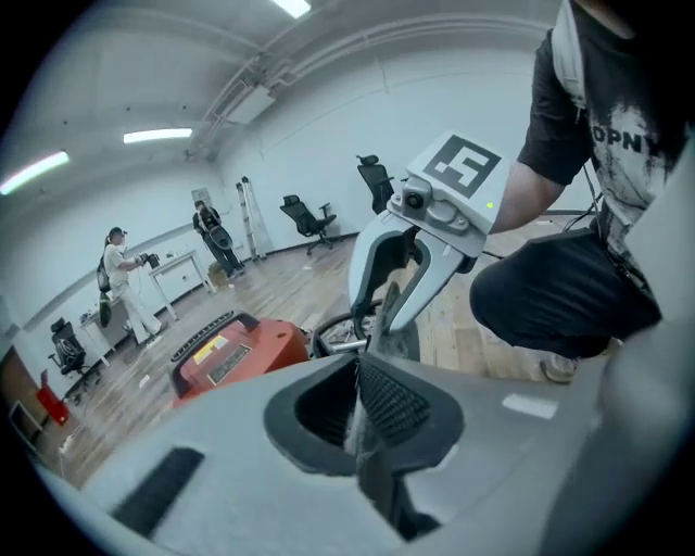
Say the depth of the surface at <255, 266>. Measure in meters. 3.253 m from the camera.
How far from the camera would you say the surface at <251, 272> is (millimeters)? Looks like 2885 mm.
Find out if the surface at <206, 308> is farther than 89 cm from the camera yes
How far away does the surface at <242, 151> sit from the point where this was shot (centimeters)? Close to 294.8 cm.
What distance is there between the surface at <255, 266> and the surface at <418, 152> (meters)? Around 3.676 m, point to point.
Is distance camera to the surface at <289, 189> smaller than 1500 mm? no
